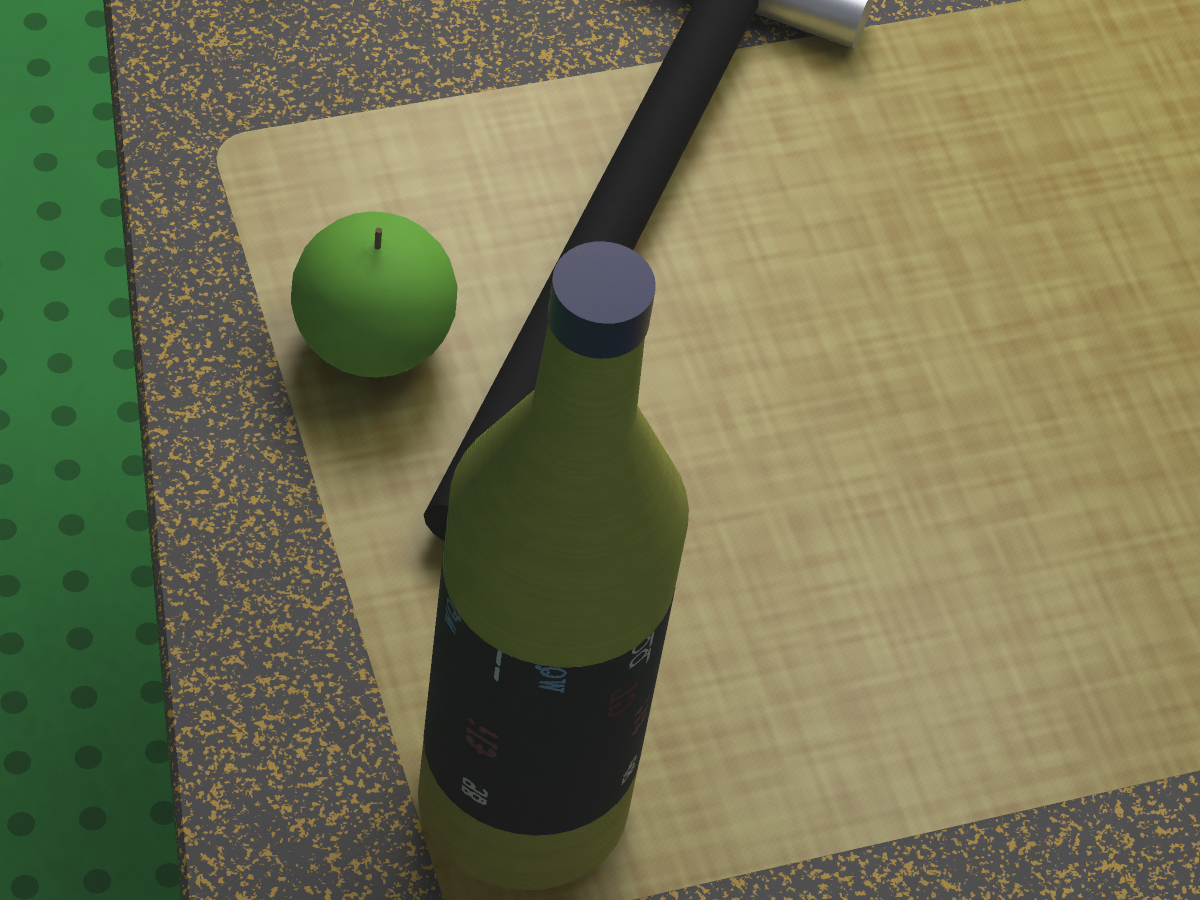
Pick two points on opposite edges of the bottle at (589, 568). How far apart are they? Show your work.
Real size ≈ 7.4 cm
Edge pixels: (443, 552), (676, 578)
Size in the image = √((676 − 443)² + (578 − 552)²) = 234 px
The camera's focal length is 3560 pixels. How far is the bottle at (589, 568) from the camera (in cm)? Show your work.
Depth = focal length × real size ÷ size in the image = 3560 × 7.4 ÷ 234 = 112.6 cm
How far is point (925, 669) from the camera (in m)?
1.322
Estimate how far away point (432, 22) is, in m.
1.482
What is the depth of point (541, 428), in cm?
107.4
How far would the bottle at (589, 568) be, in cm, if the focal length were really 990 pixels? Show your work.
Depth = focal length × real size ÷ size in the image = 990 × 7.4 ÷ 234 = 31.3 cm
